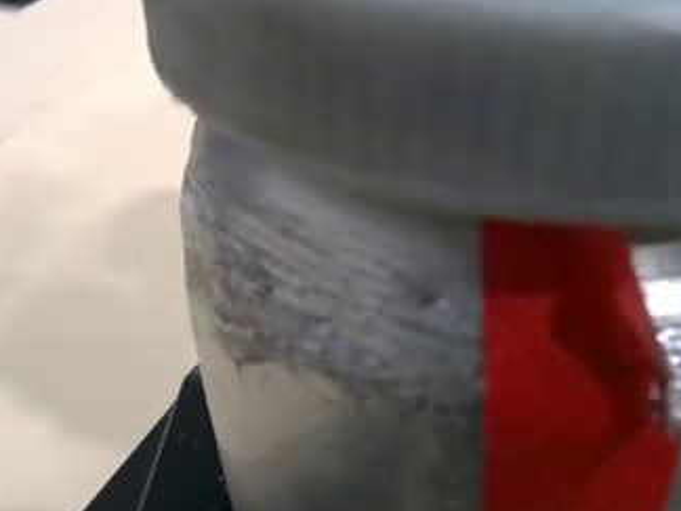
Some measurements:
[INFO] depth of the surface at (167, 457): 7.0 cm
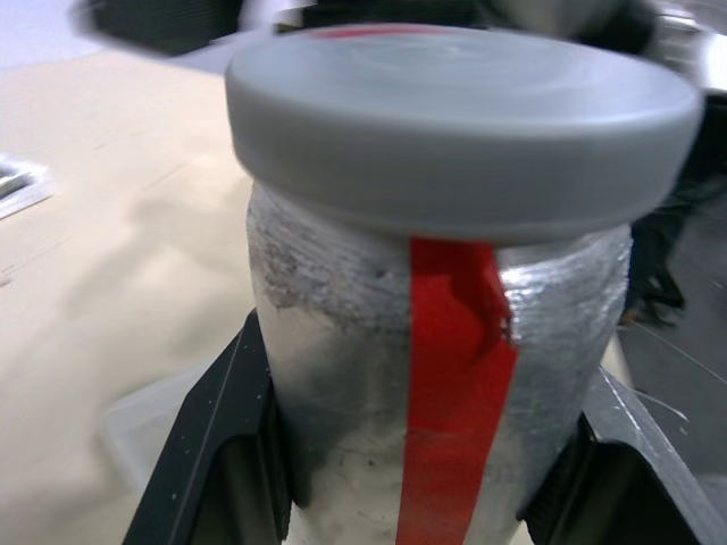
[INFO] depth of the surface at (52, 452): 20.3 cm
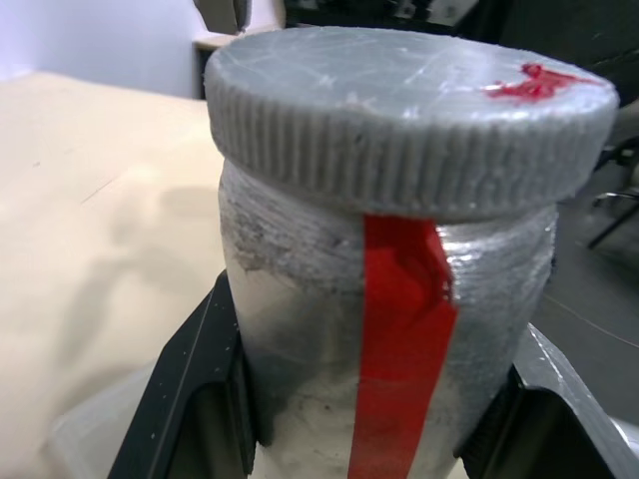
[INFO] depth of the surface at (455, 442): 6.3 cm
